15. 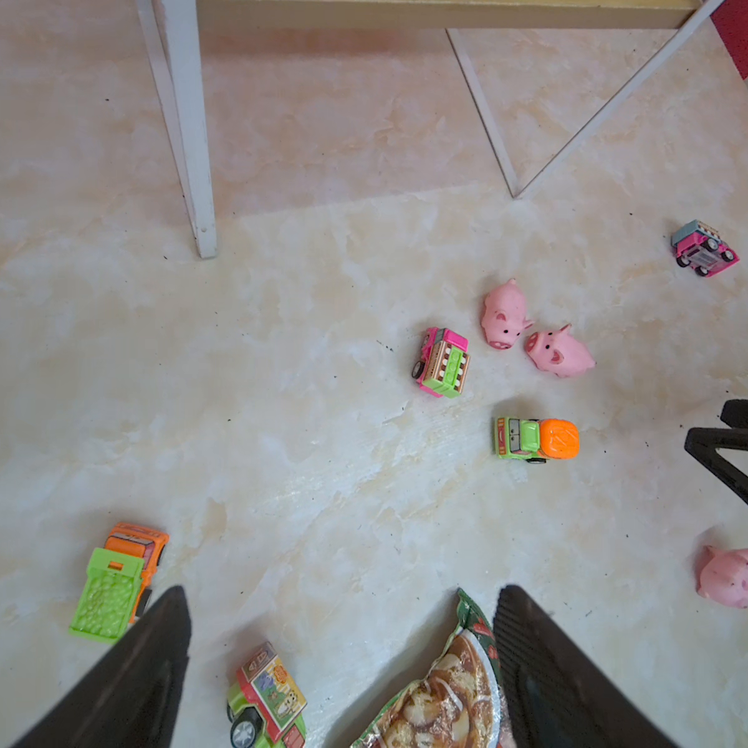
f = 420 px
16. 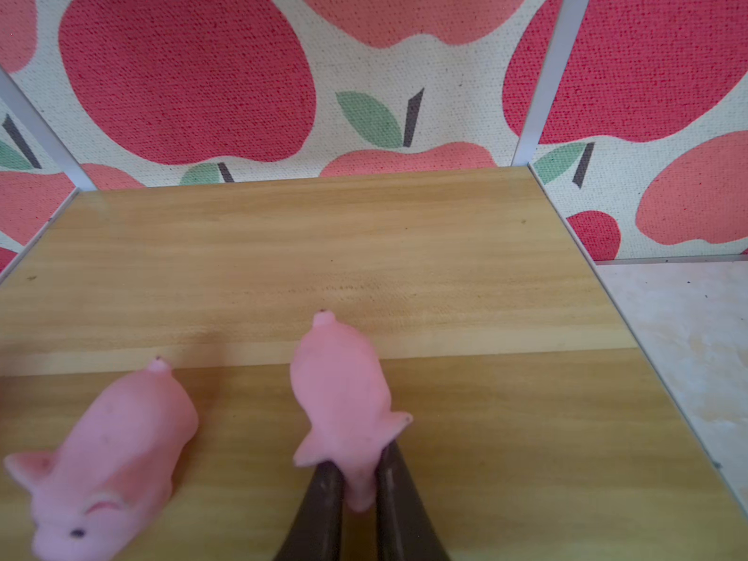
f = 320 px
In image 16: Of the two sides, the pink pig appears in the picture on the left.
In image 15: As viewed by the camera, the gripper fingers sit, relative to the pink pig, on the left.
